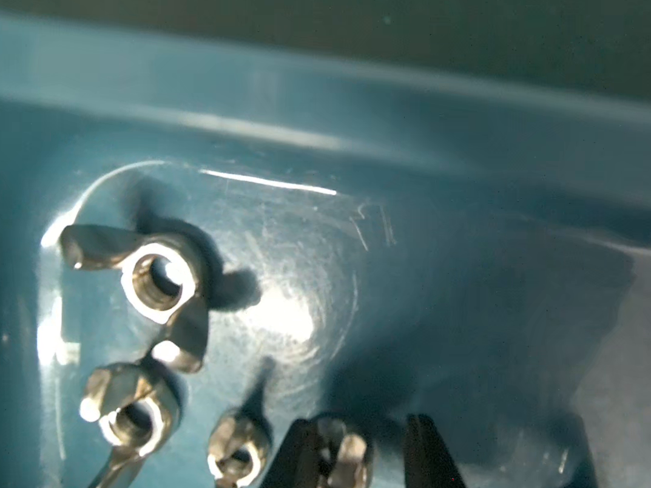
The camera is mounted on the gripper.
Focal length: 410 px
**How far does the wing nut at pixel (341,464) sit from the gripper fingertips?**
0.4 cm

